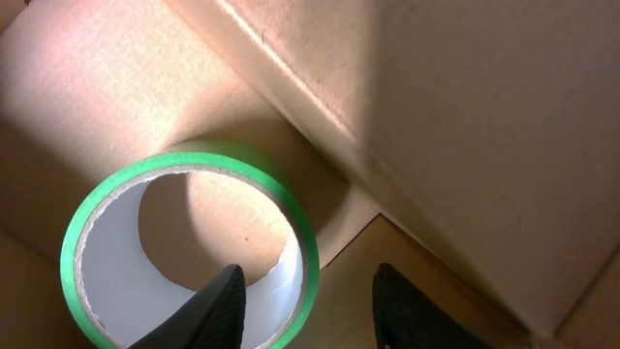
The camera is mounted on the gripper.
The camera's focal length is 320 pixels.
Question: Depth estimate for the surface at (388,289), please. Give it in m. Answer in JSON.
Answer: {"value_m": 0.080}

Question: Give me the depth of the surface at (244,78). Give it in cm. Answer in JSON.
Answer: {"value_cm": 14.6}

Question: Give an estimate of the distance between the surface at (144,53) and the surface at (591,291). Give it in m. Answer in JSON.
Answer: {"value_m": 0.176}

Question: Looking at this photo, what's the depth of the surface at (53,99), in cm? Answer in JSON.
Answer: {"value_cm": 13.8}

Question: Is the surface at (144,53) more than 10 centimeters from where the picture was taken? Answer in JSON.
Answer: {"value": true}

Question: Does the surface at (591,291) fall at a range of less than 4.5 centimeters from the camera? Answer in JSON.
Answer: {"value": false}

